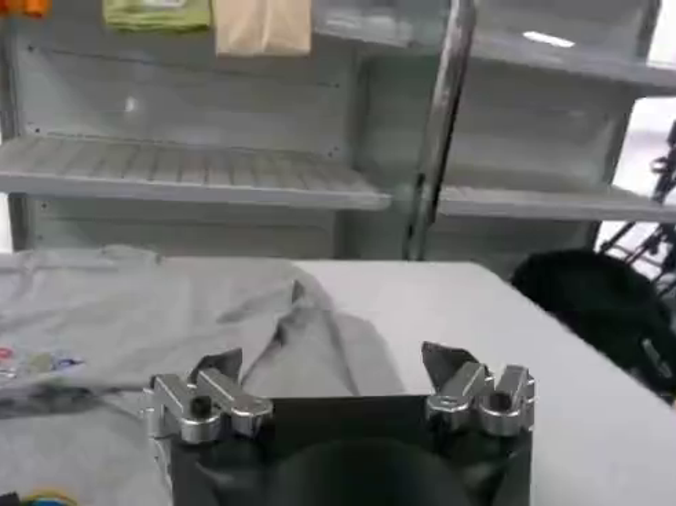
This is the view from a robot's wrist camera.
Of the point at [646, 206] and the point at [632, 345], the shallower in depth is the point at [632, 345].
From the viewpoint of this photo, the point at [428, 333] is 15.0 inches away.
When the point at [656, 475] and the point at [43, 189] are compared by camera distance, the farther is the point at [43, 189].
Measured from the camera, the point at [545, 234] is 65.8 inches away.
